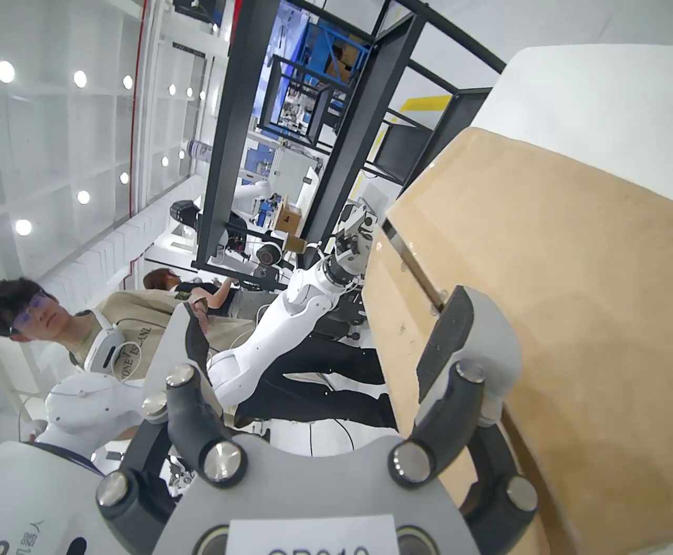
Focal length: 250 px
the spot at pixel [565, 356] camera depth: 125 millimeters
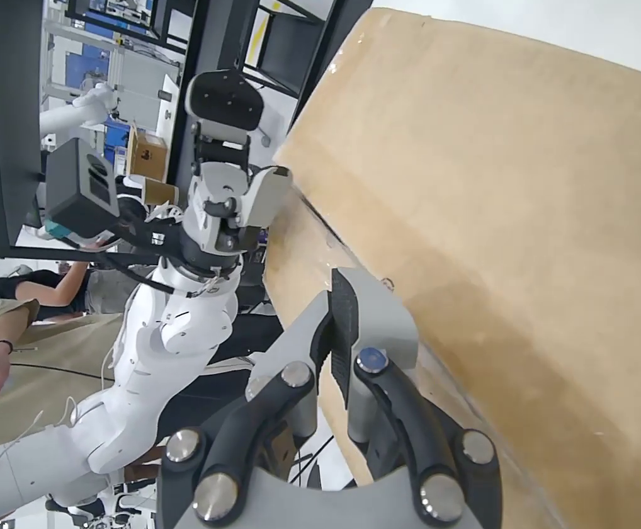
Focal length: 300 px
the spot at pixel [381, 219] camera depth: 177 millimeters
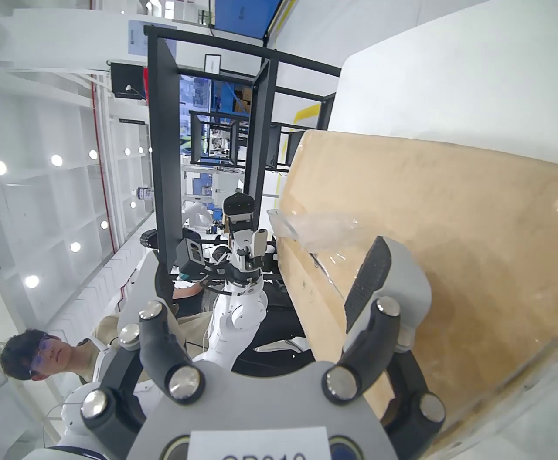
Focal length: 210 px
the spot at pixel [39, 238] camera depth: 3035 millimeters
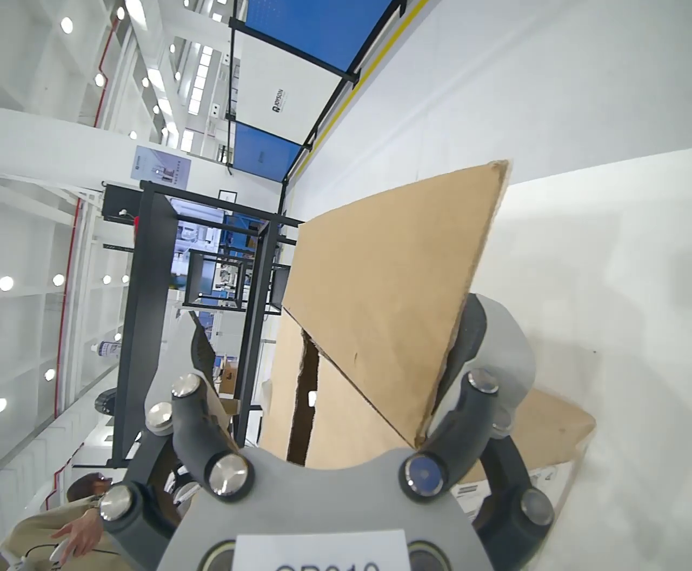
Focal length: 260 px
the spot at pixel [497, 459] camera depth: 72 millimeters
